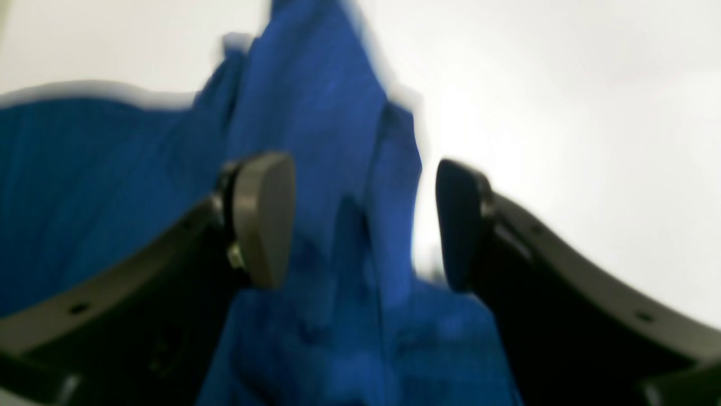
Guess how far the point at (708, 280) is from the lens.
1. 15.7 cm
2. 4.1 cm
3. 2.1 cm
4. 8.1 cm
1
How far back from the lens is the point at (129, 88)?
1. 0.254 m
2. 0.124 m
1
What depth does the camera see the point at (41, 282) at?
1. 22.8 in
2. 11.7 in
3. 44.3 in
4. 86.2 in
2
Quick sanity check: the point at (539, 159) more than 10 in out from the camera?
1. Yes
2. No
2
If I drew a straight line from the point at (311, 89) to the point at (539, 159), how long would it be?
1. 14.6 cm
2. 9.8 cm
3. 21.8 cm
1
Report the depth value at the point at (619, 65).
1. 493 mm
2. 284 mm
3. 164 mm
3
